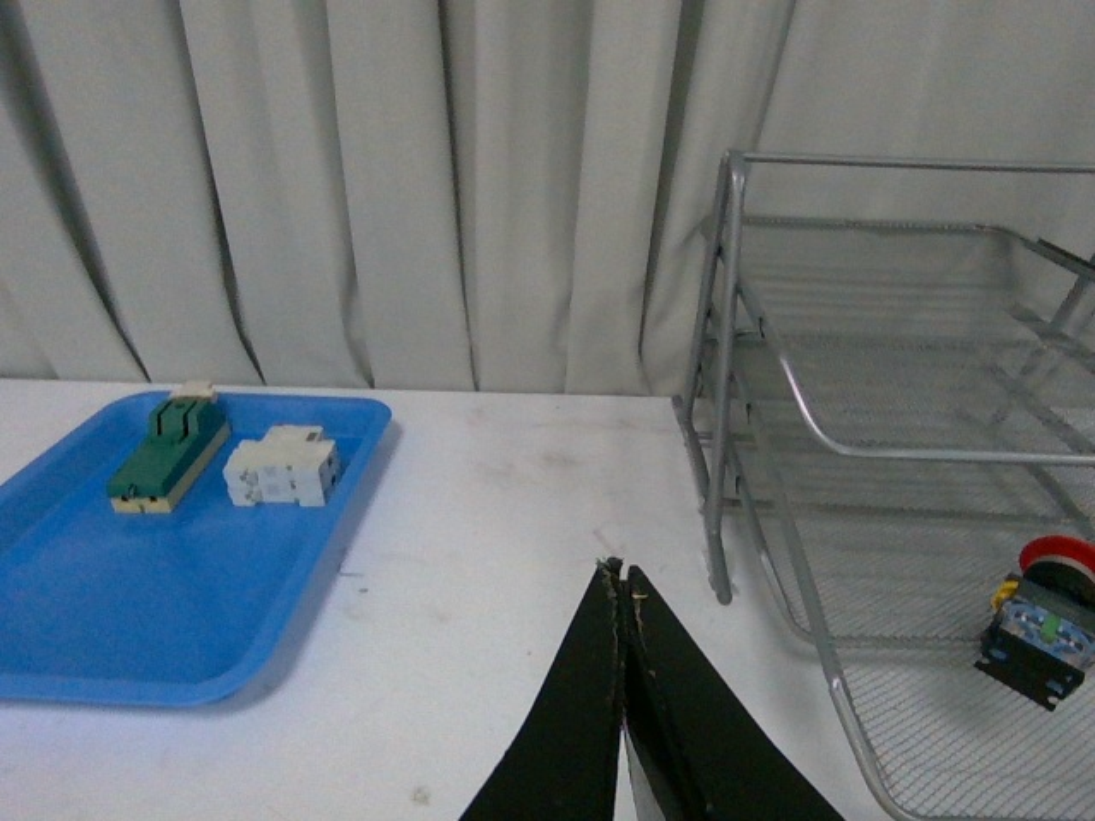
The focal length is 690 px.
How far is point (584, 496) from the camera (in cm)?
56.8
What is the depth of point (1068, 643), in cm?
25.6
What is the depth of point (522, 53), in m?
0.53
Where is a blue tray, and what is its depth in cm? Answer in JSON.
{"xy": [103, 590], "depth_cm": 46.3}
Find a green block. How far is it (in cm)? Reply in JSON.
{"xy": [168, 464], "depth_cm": 52.9}
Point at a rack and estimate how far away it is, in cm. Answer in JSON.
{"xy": [728, 378], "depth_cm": 44.4}
